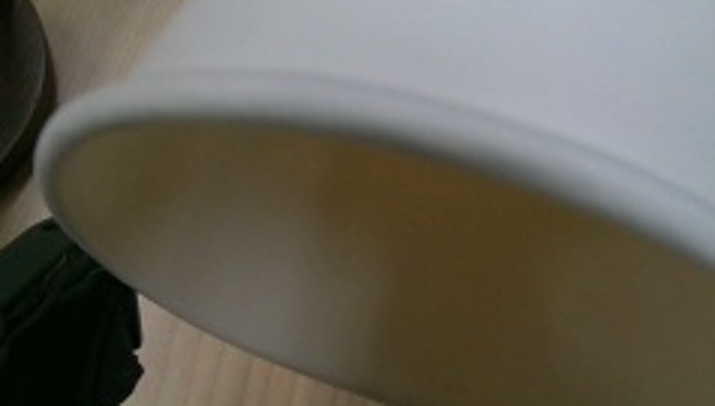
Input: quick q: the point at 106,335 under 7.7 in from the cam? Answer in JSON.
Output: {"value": true}
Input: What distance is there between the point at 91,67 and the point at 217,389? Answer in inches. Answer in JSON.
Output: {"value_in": 4.3}
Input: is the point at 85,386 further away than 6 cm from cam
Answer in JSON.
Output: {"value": true}
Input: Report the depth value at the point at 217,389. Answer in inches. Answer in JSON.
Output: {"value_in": 6.8}
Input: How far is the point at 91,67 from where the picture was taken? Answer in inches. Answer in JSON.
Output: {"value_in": 8.2}
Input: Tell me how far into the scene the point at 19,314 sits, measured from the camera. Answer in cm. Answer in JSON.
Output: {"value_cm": 6.4}
